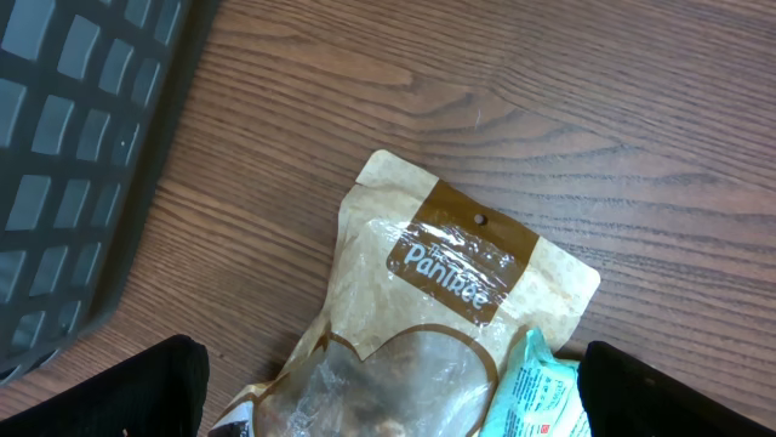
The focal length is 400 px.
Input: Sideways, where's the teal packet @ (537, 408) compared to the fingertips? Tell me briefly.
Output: 79 mm right.
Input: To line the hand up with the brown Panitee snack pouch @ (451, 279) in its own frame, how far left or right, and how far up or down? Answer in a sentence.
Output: Move 36 mm right and 58 mm down.
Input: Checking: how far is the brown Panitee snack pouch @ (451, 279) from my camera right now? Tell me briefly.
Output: 225 mm.
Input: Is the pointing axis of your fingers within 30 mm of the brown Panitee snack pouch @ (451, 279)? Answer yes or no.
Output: no
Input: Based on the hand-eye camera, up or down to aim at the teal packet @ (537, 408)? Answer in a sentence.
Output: The gripper should go down.
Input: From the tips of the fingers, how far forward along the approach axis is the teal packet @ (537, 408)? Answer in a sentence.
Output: I'd say 70 mm.
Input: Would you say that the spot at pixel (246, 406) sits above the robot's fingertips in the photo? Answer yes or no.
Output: No.
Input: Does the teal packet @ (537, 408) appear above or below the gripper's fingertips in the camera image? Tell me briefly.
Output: The teal packet @ (537, 408) appears below the gripper's fingertips in the camera image.
